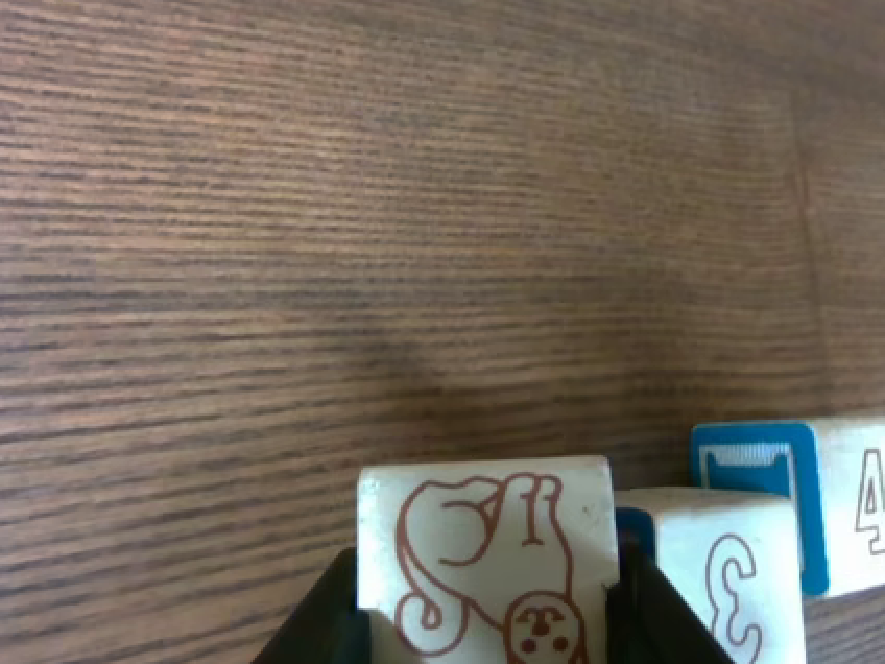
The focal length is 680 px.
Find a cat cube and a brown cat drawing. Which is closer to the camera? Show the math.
Cat cube: pixel (716, 535), depth ≈ 10.1 cm
Brown cat drawing: pixel (481, 541), depth ≈ 8.0 cm
Comparison: 8.0 < 10.1
Closer: brown cat drawing
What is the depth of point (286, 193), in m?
0.108
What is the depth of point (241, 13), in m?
0.108
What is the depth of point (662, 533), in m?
0.097
